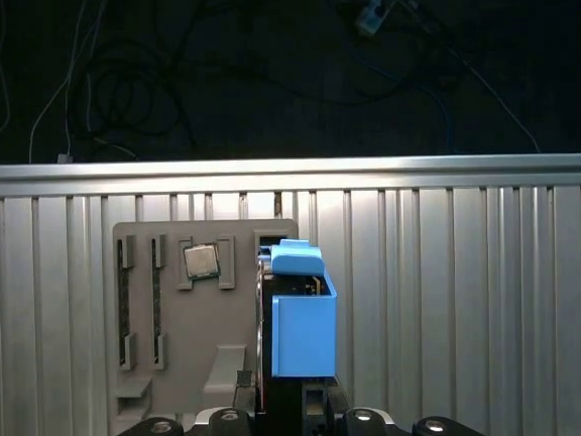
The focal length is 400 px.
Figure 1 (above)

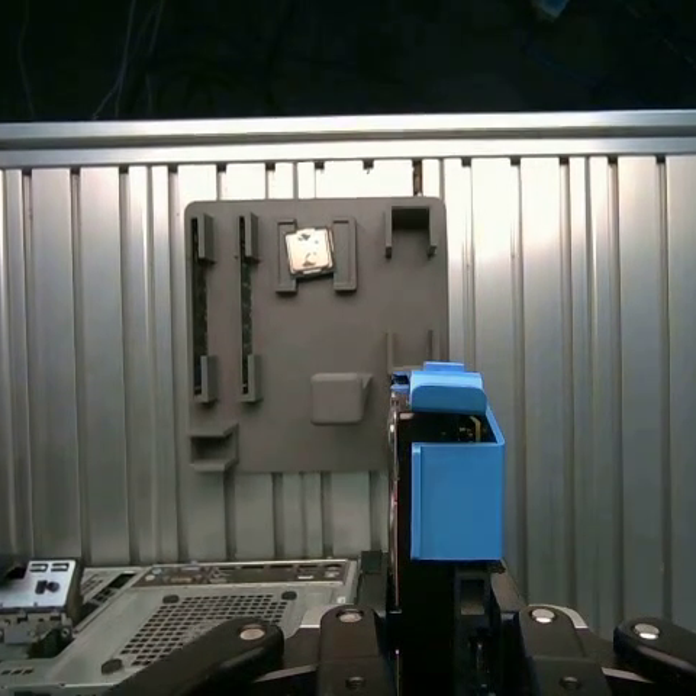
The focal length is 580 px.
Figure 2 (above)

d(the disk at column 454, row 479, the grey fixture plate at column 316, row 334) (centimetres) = 35
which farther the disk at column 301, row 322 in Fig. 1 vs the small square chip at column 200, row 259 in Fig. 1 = small square chip
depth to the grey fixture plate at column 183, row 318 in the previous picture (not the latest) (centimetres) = 45
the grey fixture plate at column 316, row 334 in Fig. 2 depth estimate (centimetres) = 46
